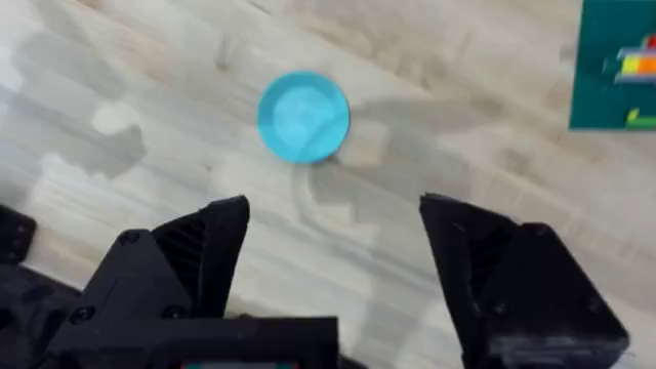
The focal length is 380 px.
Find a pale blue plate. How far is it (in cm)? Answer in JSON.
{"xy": [303, 117], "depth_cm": 46.7}
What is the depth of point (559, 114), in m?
0.466
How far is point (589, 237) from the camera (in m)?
0.490
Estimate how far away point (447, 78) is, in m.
0.462
